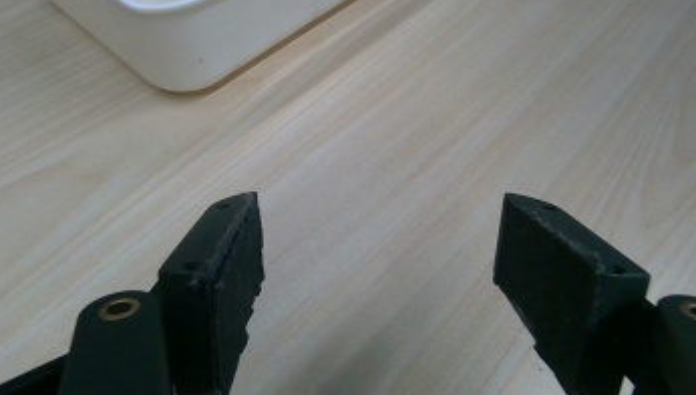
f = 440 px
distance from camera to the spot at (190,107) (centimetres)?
19.5 centimetres.
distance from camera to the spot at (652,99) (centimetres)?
21.4 centimetres.
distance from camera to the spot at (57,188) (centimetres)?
16.9 centimetres.
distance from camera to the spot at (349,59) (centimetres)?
21.8 centimetres.
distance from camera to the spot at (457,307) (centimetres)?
15.4 centimetres.
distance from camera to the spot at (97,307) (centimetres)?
6.6 centimetres.
